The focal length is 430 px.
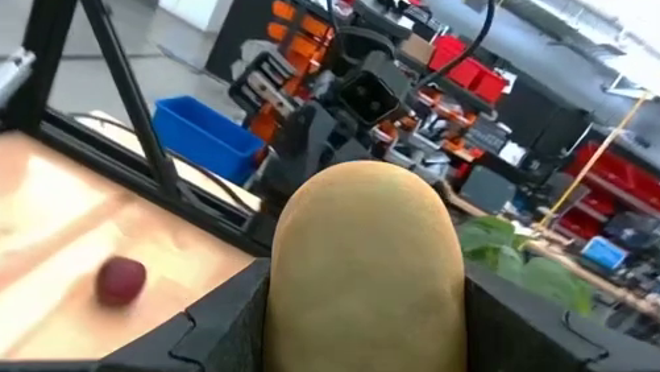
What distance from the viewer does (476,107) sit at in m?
2.16

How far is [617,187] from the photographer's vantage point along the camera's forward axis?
4794mm

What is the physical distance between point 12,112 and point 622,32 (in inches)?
226.21

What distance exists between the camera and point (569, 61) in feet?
16.18

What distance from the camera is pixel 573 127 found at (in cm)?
474.5

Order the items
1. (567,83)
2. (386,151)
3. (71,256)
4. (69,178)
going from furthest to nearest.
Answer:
(567,83) > (386,151) > (69,178) > (71,256)

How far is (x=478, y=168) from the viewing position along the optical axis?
216.3 centimetres

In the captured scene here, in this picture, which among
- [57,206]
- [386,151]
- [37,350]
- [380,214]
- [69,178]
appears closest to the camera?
[380,214]

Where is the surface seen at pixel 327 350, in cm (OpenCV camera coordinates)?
(-0.1, 3.2, 8.2)

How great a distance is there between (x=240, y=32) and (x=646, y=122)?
4588mm

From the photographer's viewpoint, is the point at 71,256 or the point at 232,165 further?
the point at 232,165

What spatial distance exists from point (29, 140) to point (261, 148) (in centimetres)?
190.8

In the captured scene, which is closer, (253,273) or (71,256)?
(253,273)

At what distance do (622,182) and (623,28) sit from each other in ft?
5.49

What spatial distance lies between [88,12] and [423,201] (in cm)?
56.1

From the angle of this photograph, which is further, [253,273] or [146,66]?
[146,66]

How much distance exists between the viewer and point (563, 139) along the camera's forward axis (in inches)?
188.01

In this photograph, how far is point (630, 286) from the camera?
2394mm

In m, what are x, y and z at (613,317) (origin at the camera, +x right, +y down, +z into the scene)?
(1.716, 0.797, 2.580)

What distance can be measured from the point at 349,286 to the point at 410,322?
1.4 cm

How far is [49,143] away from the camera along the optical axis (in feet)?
1.84

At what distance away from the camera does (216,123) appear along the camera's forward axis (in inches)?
98.95

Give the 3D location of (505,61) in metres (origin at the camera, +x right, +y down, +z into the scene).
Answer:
(2.039, -1.448, 5.052)
